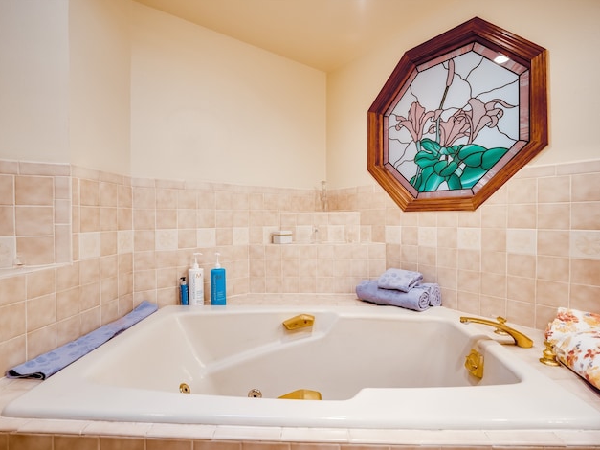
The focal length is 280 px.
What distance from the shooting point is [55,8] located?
1.09 metres

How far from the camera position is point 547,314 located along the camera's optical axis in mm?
1198

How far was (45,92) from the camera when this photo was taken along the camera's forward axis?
1090mm

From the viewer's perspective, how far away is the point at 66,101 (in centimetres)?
111

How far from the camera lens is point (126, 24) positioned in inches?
59.0

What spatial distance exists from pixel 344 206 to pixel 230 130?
3.21 ft

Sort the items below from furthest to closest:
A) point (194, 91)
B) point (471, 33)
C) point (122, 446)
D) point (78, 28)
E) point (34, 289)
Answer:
point (194, 91), point (471, 33), point (78, 28), point (34, 289), point (122, 446)

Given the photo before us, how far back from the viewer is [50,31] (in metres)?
1.09

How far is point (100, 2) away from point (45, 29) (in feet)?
1.16

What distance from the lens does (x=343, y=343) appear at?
4.78 feet

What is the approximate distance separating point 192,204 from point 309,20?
131 centimetres

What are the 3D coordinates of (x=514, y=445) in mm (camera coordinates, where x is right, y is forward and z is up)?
(461, 605, -475)

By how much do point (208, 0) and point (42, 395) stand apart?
6.06 feet

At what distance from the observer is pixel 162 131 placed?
1.61 meters

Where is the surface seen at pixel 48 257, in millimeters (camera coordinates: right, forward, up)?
(-985, 1101, -126)

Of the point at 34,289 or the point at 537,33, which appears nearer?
the point at 34,289

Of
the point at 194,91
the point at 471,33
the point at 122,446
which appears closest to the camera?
the point at 122,446

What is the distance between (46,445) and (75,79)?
1258 millimetres

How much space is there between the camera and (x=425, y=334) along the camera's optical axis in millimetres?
1373

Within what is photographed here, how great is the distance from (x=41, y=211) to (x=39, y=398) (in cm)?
70

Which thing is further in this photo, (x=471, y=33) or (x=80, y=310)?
(x=471, y=33)

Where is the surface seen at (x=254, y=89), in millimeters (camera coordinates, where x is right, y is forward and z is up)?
(-322, 1966, 949)
